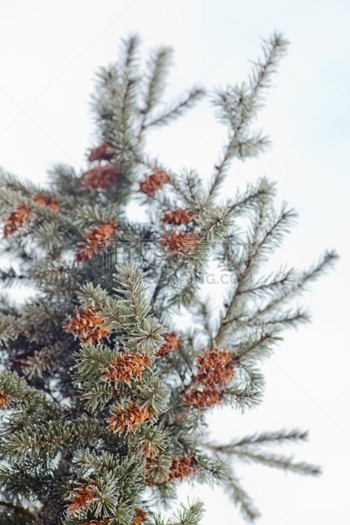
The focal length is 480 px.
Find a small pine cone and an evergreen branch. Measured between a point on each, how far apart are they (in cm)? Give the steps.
Small pine cone: at (125, 367), depth: about 46.1 cm
Evergreen branch: at (260, 441), depth: about 67.5 cm
Offset across the image: about 22.7 cm
Depth offset = 67.5 - 46.1 = 21.4 cm
Total distance = sqrt(offset across the image^2 + depth offset^2) = sqrt(22.7^2 + 21.4^2) = 31.2 cm
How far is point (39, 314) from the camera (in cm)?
62.3
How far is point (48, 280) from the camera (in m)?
0.643
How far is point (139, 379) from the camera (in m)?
0.481
